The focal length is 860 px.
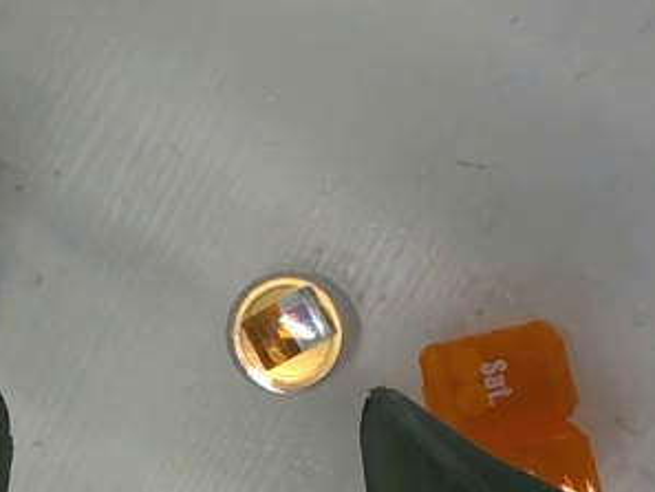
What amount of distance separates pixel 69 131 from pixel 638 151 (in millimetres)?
188

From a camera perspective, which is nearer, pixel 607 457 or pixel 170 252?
pixel 607 457

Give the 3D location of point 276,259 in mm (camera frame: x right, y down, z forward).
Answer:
(-18, 5, 289)

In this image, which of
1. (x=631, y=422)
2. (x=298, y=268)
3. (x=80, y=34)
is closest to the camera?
(x=631, y=422)

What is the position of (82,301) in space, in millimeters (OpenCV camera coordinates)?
(-88, 20, 300)

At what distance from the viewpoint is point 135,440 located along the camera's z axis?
29.3cm

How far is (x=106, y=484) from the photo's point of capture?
0.294m

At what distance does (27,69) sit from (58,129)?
0.087 feet

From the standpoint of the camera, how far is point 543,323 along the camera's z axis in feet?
0.839

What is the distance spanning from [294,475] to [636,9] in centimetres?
17.8

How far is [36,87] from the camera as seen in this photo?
310mm

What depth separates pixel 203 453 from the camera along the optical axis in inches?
11.36

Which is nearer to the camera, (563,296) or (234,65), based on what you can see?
(563,296)

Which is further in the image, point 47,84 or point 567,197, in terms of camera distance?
point 47,84

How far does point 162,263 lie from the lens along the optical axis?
0.296 meters

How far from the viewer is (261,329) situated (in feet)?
0.902

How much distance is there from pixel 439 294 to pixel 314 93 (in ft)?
0.255

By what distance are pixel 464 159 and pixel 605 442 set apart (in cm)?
9.6

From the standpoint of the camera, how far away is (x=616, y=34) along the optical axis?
27.7cm

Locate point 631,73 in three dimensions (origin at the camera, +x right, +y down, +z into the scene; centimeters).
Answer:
(8.9, -5.1, 27.5)

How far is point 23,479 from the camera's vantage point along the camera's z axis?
30.0cm

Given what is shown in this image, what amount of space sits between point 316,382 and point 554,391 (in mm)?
71

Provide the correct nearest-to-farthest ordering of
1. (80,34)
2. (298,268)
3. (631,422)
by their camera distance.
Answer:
1. (631,422)
2. (298,268)
3. (80,34)
